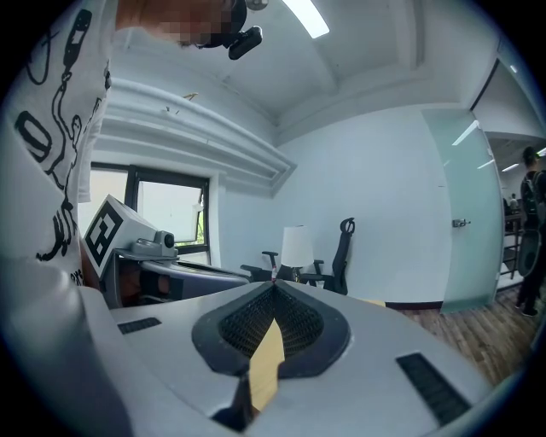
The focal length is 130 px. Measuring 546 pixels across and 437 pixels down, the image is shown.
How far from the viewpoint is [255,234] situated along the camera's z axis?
1876 mm

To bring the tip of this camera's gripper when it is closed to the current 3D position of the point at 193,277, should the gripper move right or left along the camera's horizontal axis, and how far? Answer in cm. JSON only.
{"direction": "left", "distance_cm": 6.1}

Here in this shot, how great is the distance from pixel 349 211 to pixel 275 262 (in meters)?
1.294

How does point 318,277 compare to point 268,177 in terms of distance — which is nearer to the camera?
point 318,277

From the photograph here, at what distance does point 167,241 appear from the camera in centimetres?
13.7

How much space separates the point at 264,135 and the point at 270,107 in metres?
0.654

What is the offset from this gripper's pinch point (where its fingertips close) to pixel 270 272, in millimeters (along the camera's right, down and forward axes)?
(-31, 689, 1570)

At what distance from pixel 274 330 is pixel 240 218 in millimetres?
1448

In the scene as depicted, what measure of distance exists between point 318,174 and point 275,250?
136.0 cm

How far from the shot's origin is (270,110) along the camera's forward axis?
2.112 m

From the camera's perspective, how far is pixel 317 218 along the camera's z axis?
1684 millimetres

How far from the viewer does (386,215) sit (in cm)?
115.8

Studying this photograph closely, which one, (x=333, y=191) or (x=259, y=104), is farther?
(x=259, y=104)

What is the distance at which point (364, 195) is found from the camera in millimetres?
1310

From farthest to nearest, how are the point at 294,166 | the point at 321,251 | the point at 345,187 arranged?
the point at 294,166
the point at 321,251
the point at 345,187

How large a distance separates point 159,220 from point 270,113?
2.673 m

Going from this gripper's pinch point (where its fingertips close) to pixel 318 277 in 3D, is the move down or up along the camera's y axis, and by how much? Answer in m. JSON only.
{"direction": "down", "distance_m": 0.514}

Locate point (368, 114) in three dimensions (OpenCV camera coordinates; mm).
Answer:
(1248, -1366, 1205)

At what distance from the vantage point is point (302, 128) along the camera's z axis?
1.876m

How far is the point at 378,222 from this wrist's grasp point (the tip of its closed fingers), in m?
1.610

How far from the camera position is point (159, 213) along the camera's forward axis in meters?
1.273

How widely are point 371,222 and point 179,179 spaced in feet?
7.517

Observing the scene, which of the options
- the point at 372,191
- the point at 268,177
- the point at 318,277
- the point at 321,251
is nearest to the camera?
the point at 318,277

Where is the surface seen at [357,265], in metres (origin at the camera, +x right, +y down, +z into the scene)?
(1.002, 0.559, 1.332)

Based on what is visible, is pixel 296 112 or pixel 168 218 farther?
pixel 296 112

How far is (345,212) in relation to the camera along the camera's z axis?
1.456m

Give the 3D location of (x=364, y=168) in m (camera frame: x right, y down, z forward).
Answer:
(1.084, -0.590, 1.300)
